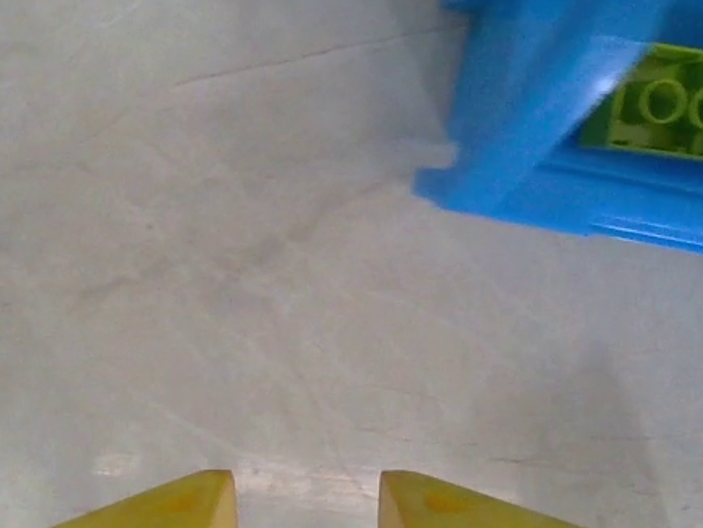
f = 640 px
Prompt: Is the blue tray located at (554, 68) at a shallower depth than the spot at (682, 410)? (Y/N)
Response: Y

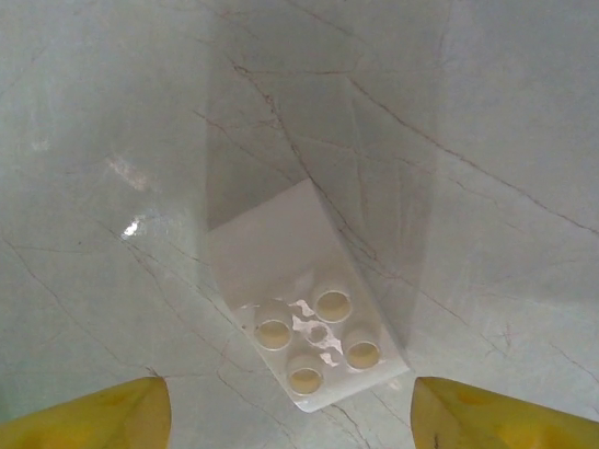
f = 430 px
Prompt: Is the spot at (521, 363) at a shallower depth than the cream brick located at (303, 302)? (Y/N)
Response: N

